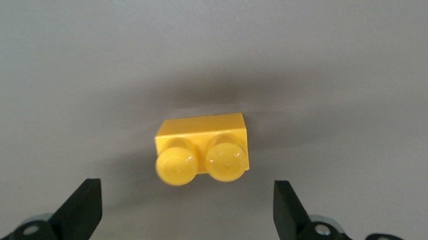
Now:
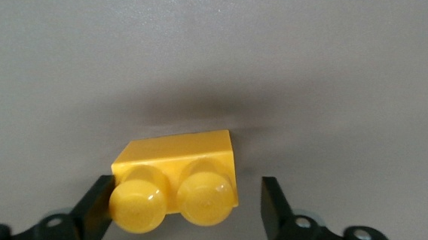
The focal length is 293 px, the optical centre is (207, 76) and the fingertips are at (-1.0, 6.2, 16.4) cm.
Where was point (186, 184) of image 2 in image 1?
[212, 151]
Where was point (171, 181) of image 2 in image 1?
[200, 149]
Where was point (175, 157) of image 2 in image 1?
[203, 132]
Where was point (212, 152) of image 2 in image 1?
[230, 129]
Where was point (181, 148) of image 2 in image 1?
[206, 126]
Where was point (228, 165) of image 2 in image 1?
[242, 139]
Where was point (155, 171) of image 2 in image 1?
[188, 141]
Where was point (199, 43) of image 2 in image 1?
[220, 44]
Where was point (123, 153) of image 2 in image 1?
[162, 129]
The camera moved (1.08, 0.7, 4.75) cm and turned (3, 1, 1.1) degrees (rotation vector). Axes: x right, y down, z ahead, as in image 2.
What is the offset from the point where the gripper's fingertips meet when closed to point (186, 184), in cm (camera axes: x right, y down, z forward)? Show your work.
In image 1: (212, 151)
Lens distortion: small
Corrected for the turn = (212, 151) rotated by (-3, -1, -1.1) degrees = (209, 168)
Parallax in x = 209 − 186 = 23 px
Pixels from centre = 209 − 207 = 2 px
Depth = (focal length × move right − pixels from centre × move ahead) ÷ parallax = (293 × 1.08 − 2 × 4.75) ÷ 23 = (316.44 − 9.5) ÷ 23 = 306.94 ÷ 23 = 13.3 cm
Right of the camera = (x − centre x) × depth ÷ focal length = (186 − 207) × 13.3 ÷ 293 = -1.0 cm
Down from the camera = (y − centre y) × depth ÷ focal length = (184 − 76) × 13.3 ÷ 293 = 4.9 cm
Offset = (right, down, depth) − fingertips = (-1.0, 4.9, 13.3) − (-1.0, 6.2, 16.4) = (0.0, -1.3, -3.1) cm
If I closed now, would that point be between the fingertips? maybe
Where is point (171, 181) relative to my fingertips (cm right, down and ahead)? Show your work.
In image 1: (200, 149)
Lens distortion: small
Corrected for the turn = (200, 149) rotated by (-3, -1, -1.1) degrees = (196, 166)
Parallax in x = 196 − 171 = 25 px
Pixels from centre = 196 − 207 = -11 px
Depth = (focal length × move right − pixels from centre × move ahead) ÷ parallax = (293 × 1.08 − (-11) × 4.75) ÷ 25 = (316.44 − (-52.25)) ÷ 25 = 368.69 ÷ 25 = 14.7 cm
Right of the camera = (x − centre x) × depth ÷ focal length = (171 − 207) × 14.7 ÷ 293 = -1.8 cm
Down from the camera = (y − centre y) × depth ÷ focal length = (181 − 76) × 14.7 ÷ 293 = 5.3 cm
Offset = (right, down, depth) − fingertips = (-1.8, 5.3, 14.7) − (-1.0, 6.2, 16.4) = (-0.8, -0.9, -1.7) cm
If I closed now, would that point be between the fingertips? maybe
